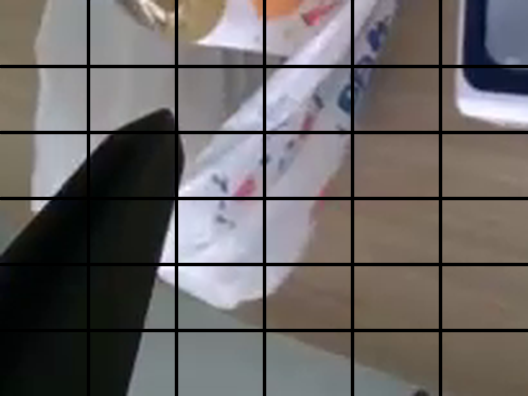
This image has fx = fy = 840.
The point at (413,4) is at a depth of 17.8 inches.
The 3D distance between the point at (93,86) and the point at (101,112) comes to 0.7 inches.
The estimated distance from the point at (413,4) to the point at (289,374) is 45.2 inches.
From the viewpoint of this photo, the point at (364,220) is 18.7 inches away.
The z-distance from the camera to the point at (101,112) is 21.3 inches.
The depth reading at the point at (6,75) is 26.9 inches.
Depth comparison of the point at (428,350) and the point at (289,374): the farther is the point at (289,374).
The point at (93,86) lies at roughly 21.4 inches from the camera.
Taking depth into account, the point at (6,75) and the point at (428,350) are 15.9 inches apart.
